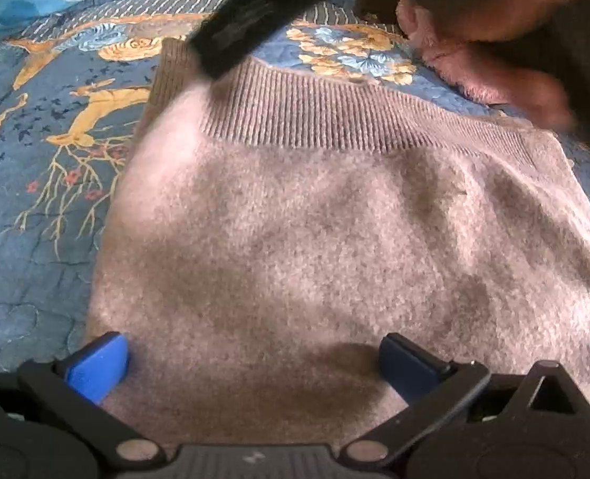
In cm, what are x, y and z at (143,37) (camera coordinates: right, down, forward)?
(-16.4, -22.6, 37.0)

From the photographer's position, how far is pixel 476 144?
248 millimetres

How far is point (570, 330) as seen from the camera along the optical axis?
0.163 meters

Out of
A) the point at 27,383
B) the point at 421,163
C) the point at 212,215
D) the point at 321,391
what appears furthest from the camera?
the point at 421,163

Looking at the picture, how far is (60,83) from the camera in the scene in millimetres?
305

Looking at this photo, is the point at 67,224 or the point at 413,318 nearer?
the point at 413,318

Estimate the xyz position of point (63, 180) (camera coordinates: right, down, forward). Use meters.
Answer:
(-0.149, -0.039, 0.220)

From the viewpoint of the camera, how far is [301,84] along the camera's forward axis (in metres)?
0.230

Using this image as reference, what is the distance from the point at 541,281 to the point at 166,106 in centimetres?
23.6

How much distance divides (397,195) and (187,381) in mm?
141

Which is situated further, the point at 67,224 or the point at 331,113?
the point at 331,113

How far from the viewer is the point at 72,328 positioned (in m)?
0.162

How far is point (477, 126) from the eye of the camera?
26.8cm

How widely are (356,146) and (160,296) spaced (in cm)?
13.8

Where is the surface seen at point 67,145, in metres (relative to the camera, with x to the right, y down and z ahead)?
(-0.162, -0.069, 0.242)

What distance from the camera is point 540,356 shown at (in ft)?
0.501

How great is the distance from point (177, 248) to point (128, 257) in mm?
22

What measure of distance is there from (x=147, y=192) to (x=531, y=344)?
0.658ft

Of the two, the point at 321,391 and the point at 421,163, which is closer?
the point at 321,391

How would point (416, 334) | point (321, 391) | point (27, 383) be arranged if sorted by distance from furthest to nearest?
1. point (416, 334)
2. point (321, 391)
3. point (27, 383)

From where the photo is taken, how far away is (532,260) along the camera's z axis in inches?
7.51

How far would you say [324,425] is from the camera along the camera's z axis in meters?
0.131

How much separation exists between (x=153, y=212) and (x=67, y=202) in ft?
0.261
